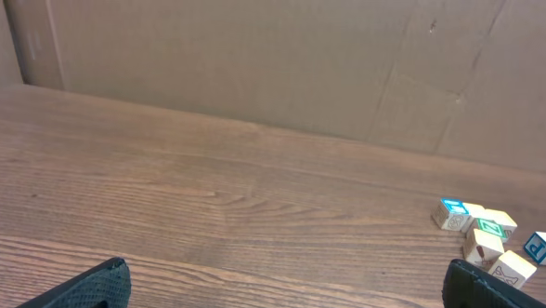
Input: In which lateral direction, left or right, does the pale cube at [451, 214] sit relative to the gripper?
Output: right
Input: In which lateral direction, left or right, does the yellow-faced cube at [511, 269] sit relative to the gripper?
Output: right
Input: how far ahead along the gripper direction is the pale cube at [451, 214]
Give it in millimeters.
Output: The pale cube at [451, 214]: 264 millimeters.
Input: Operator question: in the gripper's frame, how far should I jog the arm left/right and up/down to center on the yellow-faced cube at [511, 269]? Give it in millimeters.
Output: You'd move 246 millimeters to the right and 166 millimeters down.
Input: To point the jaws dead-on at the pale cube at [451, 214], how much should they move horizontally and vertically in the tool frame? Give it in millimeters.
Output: The in-plane displacement from the gripper axis to the pale cube at [451, 214] amounts to 227 millimeters to the right and 160 millimeters down.
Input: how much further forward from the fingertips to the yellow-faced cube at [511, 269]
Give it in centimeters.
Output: Approx. 17.0 centimeters.
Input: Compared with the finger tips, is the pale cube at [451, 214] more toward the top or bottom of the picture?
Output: The pale cube at [451, 214] is closer to the top edge than the finger tips.
